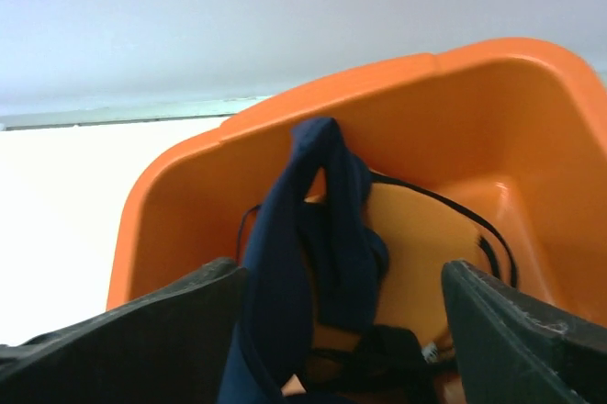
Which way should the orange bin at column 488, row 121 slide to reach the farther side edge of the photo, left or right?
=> Left
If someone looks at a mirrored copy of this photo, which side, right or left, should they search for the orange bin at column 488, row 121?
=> Left
